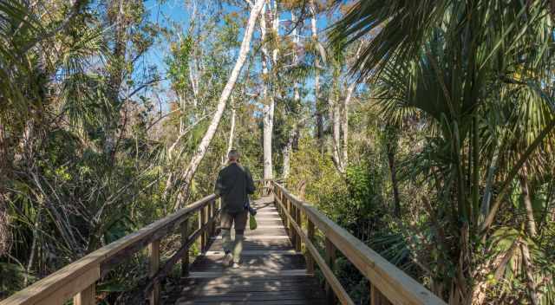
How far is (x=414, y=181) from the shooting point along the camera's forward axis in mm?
3803

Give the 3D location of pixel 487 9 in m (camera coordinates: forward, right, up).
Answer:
(2.31, 1.19, 0.81)

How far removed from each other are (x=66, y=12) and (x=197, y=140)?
388 centimetres

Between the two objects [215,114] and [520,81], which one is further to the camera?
[215,114]

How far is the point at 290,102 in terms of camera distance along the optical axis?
23438 millimetres

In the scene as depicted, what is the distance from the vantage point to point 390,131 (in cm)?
589

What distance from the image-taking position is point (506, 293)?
336cm

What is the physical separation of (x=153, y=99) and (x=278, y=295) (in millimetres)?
3976

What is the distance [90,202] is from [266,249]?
286cm

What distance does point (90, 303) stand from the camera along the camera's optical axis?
6.78 ft

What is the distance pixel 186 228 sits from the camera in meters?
4.71

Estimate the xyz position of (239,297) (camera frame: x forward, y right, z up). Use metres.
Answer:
(3.95, -0.36, -1.40)

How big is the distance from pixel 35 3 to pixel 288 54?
1403 centimetres

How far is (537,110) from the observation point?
3365 mm

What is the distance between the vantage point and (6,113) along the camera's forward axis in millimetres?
2688

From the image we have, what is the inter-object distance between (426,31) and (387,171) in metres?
5.38

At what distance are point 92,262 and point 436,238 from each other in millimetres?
2931

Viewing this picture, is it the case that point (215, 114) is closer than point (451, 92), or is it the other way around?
point (451, 92)

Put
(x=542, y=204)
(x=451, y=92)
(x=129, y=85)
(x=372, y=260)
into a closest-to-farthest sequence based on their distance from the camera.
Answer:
(x=372, y=260)
(x=451, y=92)
(x=542, y=204)
(x=129, y=85)

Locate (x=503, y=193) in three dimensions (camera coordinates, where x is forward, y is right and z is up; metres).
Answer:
(3.25, 1.80, -0.33)

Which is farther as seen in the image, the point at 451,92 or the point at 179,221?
the point at 179,221

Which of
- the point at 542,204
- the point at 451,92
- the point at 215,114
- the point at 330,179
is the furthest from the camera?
the point at 330,179

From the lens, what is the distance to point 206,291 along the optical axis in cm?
416
